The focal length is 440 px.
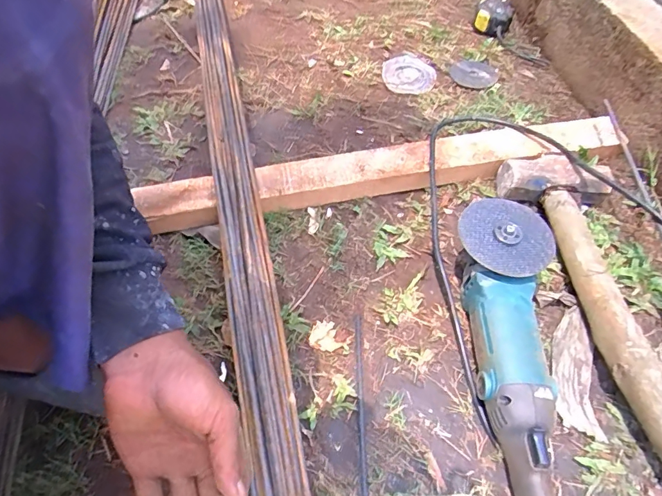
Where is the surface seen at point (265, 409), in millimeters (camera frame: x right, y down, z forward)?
(-57, 141, 379)

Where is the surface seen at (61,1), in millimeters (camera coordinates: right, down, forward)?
(-89, -81, 143)

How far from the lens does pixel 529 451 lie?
1.216 ft

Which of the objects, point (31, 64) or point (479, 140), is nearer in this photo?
point (31, 64)

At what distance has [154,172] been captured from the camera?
2.065 feet

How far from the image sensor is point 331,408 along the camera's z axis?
0.437 metres

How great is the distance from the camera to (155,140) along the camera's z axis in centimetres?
65.9

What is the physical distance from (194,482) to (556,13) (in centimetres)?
81.3

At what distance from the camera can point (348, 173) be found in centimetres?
56.8

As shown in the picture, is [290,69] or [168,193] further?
[290,69]

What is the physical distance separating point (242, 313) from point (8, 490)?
266 millimetres

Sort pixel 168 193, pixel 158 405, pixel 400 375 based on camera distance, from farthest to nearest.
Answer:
pixel 168 193 > pixel 400 375 > pixel 158 405

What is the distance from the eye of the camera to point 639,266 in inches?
19.81

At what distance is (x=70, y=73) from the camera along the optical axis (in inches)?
6.01

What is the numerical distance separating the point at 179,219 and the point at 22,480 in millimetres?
308

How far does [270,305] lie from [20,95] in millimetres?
321

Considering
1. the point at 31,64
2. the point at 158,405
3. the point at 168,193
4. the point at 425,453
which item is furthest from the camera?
the point at 168,193

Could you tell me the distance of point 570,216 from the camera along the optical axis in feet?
1.717

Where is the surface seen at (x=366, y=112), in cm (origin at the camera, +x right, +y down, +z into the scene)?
(5.5, -21.3, 68.6)

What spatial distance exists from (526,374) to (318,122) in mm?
453

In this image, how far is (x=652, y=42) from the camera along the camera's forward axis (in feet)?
1.871

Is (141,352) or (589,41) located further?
(589,41)

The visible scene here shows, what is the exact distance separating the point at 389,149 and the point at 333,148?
89mm
